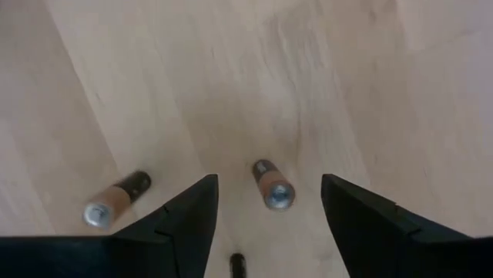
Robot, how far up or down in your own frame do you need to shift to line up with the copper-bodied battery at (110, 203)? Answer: down: 0.003 meters
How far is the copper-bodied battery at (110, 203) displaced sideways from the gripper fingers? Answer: left: 0.066 meters
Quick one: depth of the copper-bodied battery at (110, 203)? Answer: 0.099 meters
